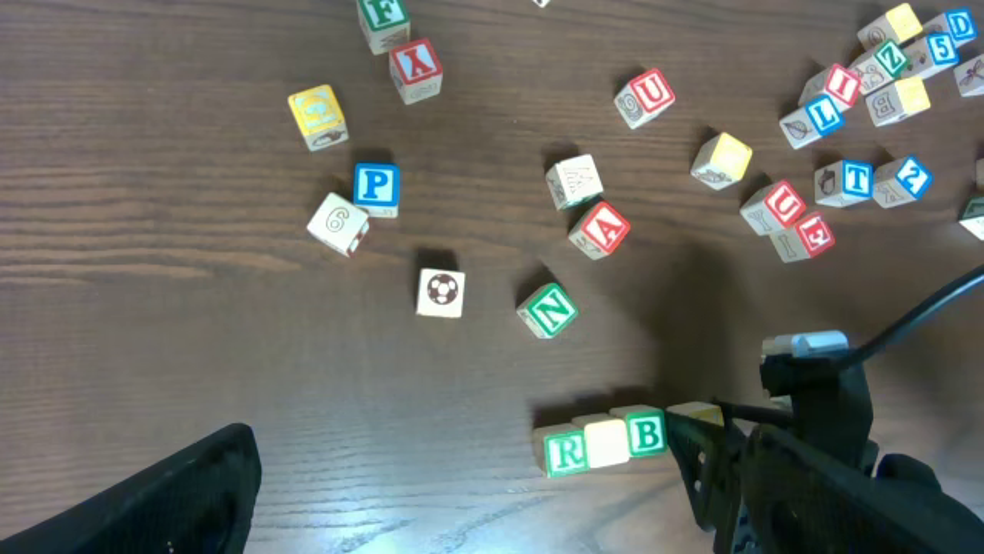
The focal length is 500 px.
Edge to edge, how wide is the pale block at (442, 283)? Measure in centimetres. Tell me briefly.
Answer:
The pale block at (442, 283) measures 3.0cm across.
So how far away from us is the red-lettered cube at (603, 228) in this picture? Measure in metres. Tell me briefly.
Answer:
The depth of the red-lettered cube at (603, 228) is 0.367m.
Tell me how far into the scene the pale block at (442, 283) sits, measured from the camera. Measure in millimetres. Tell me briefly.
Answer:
From the viewpoint of this photo, the pale block at (442, 283) is 340mm away.
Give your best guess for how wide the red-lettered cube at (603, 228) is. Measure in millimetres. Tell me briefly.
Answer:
The red-lettered cube at (603, 228) measures 39mm across.
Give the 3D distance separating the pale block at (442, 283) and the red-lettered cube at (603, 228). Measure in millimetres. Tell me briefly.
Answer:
The distance separating the pale block at (442, 283) and the red-lettered cube at (603, 228) is roughly 125mm.
